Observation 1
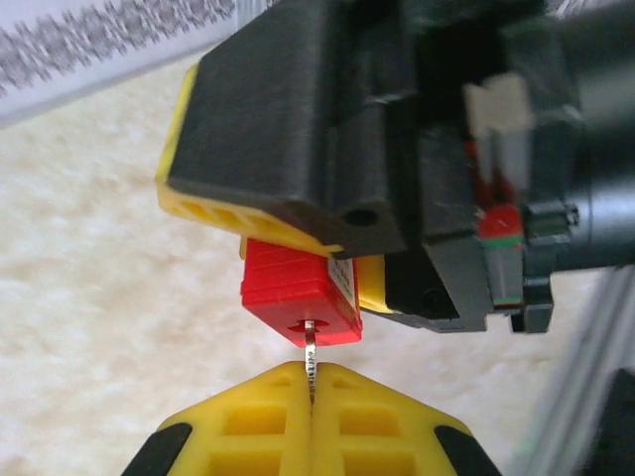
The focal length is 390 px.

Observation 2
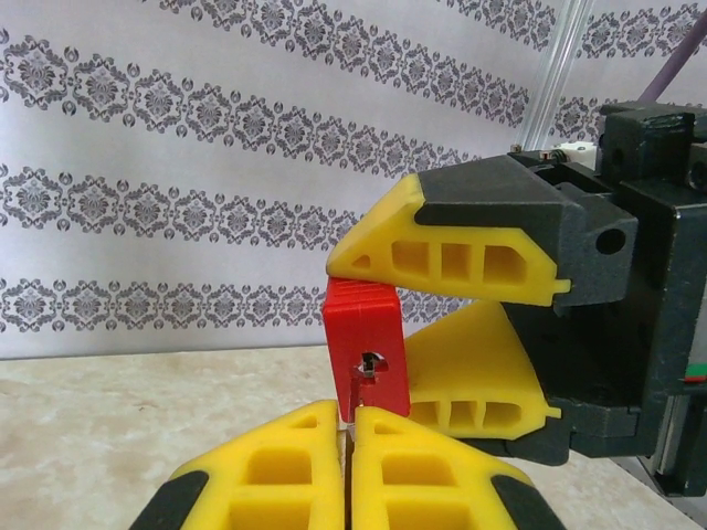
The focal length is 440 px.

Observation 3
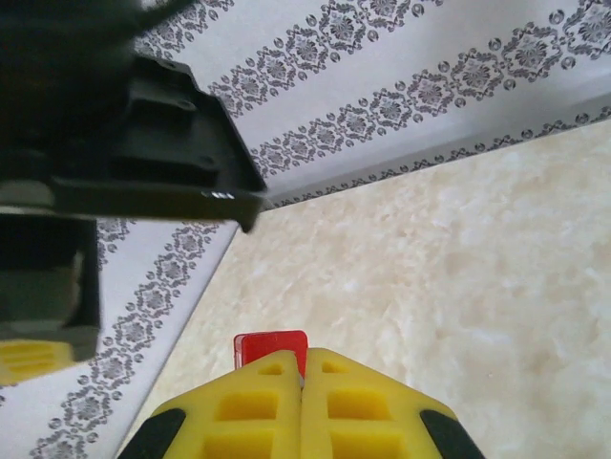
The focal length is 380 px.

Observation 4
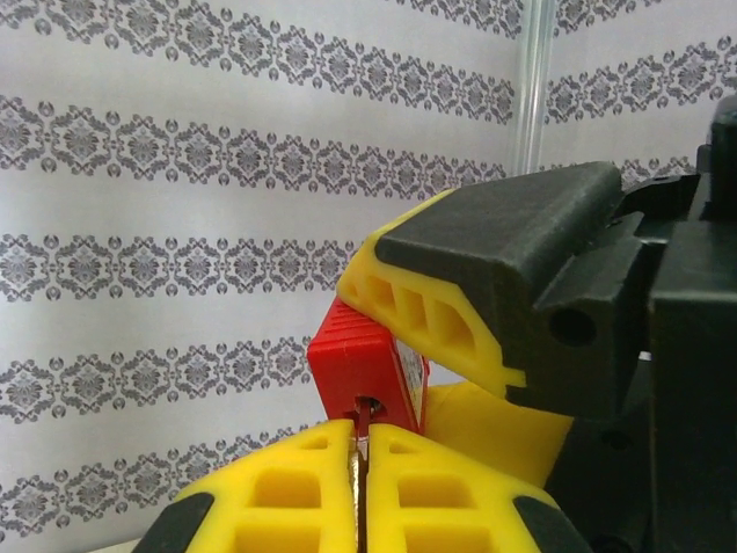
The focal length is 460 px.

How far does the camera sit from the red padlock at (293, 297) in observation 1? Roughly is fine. 3 inches
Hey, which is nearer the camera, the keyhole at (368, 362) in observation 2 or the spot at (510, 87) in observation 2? The keyhole at (368, 362) in observation 2
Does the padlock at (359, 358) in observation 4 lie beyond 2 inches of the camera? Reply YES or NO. YES
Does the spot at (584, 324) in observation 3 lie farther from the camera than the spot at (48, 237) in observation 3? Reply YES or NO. YES
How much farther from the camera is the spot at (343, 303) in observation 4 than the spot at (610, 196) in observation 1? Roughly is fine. 2 inches
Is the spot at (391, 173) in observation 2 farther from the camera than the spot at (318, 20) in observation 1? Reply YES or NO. YES
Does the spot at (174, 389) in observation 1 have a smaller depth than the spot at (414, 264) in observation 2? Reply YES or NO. NO
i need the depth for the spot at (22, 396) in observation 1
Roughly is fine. 13 inches
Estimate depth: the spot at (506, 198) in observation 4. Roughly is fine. 4 inches
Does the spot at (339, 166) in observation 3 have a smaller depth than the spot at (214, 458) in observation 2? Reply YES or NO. NO
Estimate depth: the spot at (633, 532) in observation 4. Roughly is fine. 3 inches
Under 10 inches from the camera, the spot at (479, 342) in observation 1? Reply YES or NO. NO
